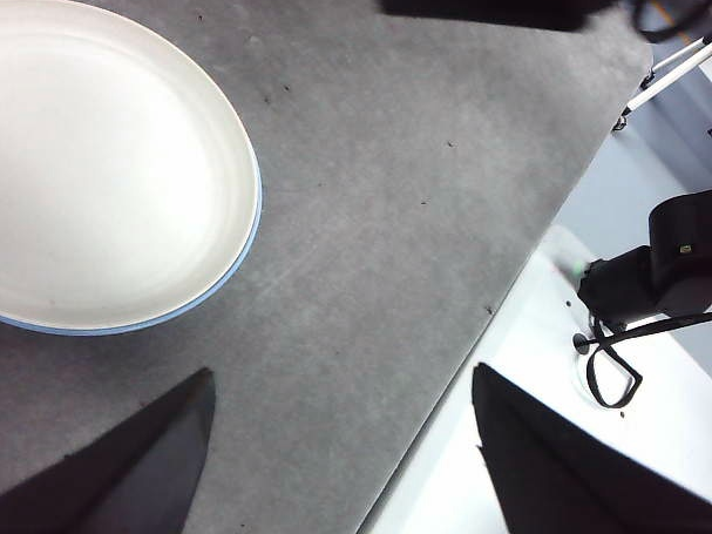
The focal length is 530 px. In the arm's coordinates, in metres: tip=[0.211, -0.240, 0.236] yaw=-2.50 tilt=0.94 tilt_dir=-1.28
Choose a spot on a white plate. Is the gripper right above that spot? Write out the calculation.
White plate: pixel (110, 170)
Where the gripper would land: (185, 478)
Error right in the picture ≈ -0.072 m
Error up in the picture ≈ 0.160 m
Picture right, in the arm's axes = (cos(yaw), sin(yaw)) = (cos(-2.50), sin(-2.50)) = (-0.801, -0.598)
Picture up, in the arm's axes = (-sin(yaw), cos(yaw)) = (0.598, -0.801)
Move = error right × picture right + error up × picture up = -0.072 × (-0.801, -0.598) + 0.160 × (0.598, -0.801) = (0.153, -0.085) m
New position = tip + move = (0.211, -0.240) + (0.153, -0.085) = (0.364, -0.325) m
Length of the move = √(0.153² + (-0.085)²) = 0.175 m
Lined up (within 0.02 m)? 0.175 ≥ 0.02, so no
